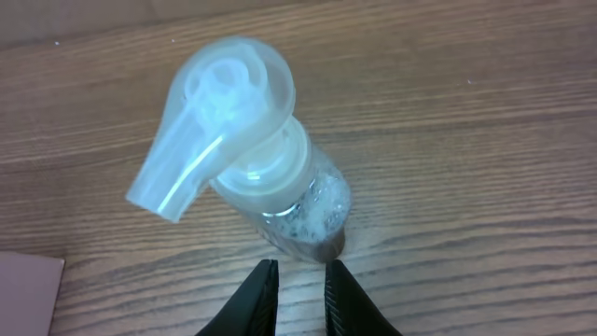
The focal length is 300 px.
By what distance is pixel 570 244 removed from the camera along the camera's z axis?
0.207m

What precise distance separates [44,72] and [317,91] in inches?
11.81

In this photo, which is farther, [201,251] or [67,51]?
[67,51]

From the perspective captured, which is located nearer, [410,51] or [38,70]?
[410,51]

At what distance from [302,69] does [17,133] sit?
0.944 feet

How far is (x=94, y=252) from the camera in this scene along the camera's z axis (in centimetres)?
23.9

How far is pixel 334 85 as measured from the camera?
0.282 meters

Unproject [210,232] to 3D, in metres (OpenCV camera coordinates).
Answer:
(-0.067, 0.052, 0.236)

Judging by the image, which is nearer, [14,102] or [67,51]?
[14,102]

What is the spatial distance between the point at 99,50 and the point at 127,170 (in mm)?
162

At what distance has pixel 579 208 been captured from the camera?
0.216 m

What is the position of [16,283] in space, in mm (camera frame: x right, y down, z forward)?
(-193, 80, 207)

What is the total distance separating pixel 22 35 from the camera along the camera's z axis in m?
0.338

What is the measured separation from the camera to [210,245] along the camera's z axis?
0.232 m

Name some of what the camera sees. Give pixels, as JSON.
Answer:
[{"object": "clear plastic pump bottle", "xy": [247, 159]}]

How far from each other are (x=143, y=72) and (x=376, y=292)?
30.1cm

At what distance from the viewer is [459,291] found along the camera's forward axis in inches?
7.97

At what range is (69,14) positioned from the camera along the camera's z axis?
0.318 meters
